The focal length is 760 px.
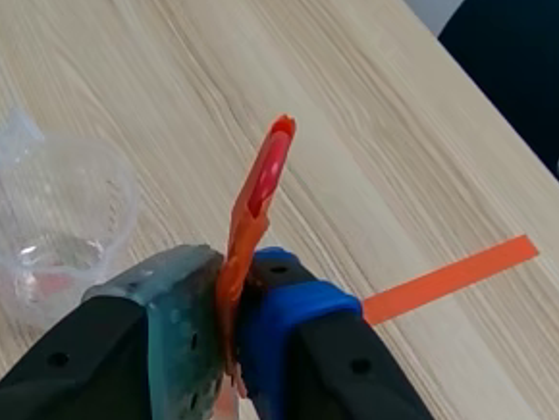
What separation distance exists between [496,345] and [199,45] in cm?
33.4

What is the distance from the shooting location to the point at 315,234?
0.533 meters

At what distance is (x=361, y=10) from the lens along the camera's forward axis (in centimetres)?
69.1

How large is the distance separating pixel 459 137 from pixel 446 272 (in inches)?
5.34

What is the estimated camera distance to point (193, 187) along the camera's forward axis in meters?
0.539

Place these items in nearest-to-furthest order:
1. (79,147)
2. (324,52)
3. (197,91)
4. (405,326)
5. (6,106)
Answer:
(79,147), (405,326), (6,106), (197,91), (324,52)

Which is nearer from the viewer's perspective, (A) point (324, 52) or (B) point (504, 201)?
(B) point (504, 201)

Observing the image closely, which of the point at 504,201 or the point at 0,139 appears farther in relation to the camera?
the point at 504,201

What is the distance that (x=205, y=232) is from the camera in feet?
1.700

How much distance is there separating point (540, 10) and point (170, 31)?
1.084 feet

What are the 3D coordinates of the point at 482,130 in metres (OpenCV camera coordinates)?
(0.168, -0.066, 0.625)

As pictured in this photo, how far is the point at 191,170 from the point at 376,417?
18.85 inches

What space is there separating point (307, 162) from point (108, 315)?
1.560ft

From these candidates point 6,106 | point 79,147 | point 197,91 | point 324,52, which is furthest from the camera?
point 324,52

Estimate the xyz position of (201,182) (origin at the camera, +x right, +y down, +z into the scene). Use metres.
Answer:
(-0.055, -0.019, 0.543)

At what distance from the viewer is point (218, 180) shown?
54.7 cm

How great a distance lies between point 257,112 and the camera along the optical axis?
59.3 cm

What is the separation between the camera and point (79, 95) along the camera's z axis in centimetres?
57.2

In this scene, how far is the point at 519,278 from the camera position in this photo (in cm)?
53.8

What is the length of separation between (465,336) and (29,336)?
279 mm

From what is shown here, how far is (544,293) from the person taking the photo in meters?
0.534

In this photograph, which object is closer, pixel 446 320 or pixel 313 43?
pixel 446 320

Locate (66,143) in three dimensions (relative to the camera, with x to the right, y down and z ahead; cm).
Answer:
(-12.1, -3.7, 43.6)
